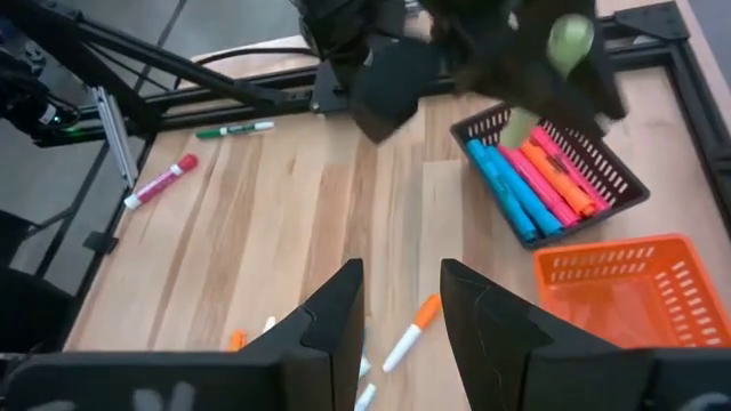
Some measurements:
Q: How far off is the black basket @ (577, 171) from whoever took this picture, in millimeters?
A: 365 mm
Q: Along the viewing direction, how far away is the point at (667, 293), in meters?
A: 0.299 m
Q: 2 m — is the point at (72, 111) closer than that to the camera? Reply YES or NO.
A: YES
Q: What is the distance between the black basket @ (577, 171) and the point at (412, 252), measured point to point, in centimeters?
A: 18.3 cm
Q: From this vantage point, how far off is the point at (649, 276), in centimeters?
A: 31.5 cm
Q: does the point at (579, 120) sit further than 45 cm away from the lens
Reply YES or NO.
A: NO
